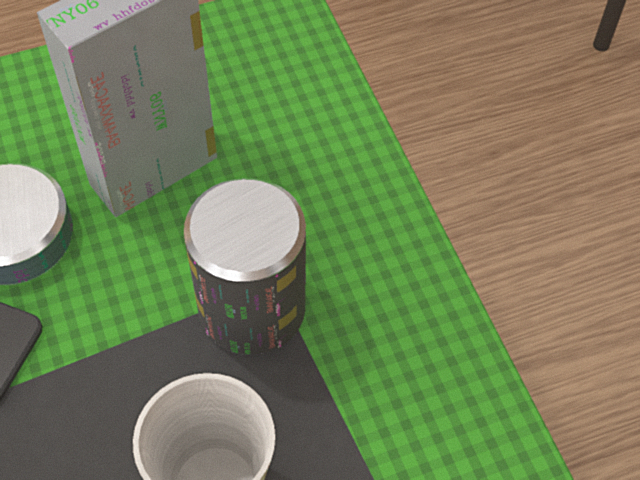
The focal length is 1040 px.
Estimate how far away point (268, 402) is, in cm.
68.9
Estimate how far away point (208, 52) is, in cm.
84.7
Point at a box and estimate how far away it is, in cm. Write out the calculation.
Pixel: (133, 92)
Edge pixels: (69, 114), (206, 72)
Span in pixels = sqrt((206 - 69)^2 + (114 - 72)^2) = 143 px
Physical span: about 9.6 cm
Depth = focal length * physical span / span in pixels = 1040 * 9.6 / 143 = 69.8 cm
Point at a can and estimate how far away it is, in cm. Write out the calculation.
Pixel: (248, 264)
Edge pixels: (190, 266), (305, 266)
Span in pixels = 305 - 190 = 115 px
Physical span: about 7.1 cm
Depth = focal length * physical span / span in pixels = 1040 * 7.1 / 115 = 64.2 cm
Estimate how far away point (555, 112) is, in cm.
167.3
